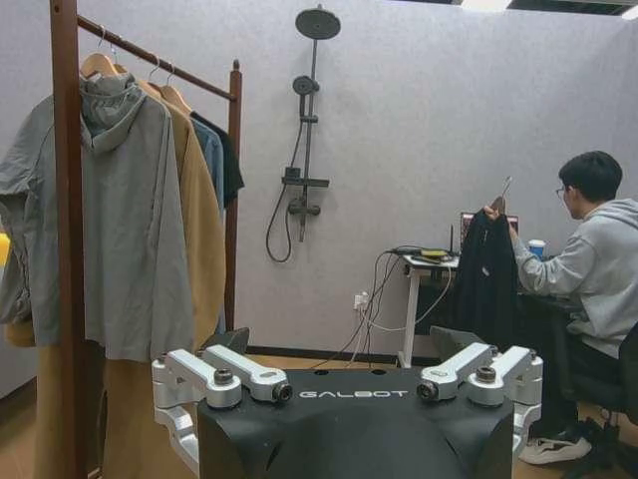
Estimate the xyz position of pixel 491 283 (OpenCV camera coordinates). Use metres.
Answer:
(0.657, 0.149, 1.507)

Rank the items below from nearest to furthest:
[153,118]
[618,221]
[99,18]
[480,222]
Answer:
[153,118] → [618,221] → [480,222] → [99,18]

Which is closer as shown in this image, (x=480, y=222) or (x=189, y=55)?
(x=480, y=222)

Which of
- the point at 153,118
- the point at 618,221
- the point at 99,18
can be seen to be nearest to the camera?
the point at 153,118

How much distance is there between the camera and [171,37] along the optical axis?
2.312m

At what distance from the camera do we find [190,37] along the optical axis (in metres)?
2.311

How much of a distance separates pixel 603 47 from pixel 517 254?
1.662 m

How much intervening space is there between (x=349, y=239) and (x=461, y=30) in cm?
139.2

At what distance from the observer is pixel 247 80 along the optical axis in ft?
7.671

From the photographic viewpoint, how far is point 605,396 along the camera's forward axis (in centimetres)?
140.2

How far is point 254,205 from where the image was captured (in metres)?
2.428

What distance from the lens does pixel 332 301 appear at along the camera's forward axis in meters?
2.497

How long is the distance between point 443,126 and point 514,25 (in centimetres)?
70.4

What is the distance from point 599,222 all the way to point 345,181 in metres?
1.354

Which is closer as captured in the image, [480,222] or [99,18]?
[480,222]

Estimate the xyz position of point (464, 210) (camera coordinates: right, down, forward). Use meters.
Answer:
(0.882, -0.216, 2.421)

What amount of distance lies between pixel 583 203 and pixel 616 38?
146.1 centimetres

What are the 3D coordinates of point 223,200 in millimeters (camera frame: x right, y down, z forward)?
(-283, -132, 1151)

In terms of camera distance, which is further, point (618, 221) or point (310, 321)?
point (310, 321)

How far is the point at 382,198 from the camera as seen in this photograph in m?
2.417

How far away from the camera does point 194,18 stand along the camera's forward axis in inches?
90.49

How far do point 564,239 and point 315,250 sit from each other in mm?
1548

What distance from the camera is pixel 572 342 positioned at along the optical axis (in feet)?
5.086
